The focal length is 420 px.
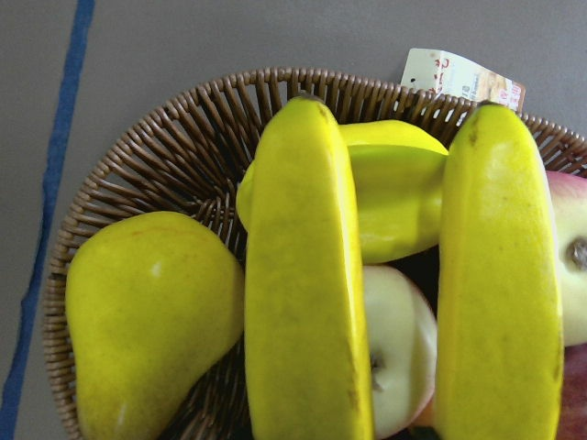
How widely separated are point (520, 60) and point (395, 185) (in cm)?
14.3

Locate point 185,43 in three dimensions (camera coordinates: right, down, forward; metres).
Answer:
(-0.062, -0.099, 0.240)

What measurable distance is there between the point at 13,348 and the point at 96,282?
0.384 ft

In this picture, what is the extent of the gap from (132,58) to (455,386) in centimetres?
22.7

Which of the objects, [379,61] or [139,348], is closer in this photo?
[139,348]

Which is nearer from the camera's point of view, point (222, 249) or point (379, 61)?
point (222, 249)

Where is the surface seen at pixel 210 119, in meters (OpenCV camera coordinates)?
(-0.041, -0.048, 0.205)

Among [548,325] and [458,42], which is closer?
[548,325]

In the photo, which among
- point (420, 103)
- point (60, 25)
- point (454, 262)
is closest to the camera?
point (454, 262)

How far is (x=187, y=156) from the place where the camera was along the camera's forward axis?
0.696 feet

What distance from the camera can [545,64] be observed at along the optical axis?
0.251 metres

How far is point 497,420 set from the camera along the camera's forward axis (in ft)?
0.427

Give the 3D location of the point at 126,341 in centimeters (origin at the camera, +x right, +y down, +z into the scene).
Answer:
(-6.1, 4.5, 15.5)

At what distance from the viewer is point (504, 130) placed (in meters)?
0.148

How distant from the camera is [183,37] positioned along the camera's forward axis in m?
0.240

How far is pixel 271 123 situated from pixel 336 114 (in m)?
0.082

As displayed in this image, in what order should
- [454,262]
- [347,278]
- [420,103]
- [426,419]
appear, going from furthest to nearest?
[420,103], [426,419], [454,262], [347,278]

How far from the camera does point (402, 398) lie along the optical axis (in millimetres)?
161

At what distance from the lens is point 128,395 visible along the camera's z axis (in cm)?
15.4

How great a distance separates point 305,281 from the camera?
11.8cm

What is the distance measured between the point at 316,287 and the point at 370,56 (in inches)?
6.88

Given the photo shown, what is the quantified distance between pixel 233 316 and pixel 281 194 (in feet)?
0.245

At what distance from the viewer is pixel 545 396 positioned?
13.0 centimetres
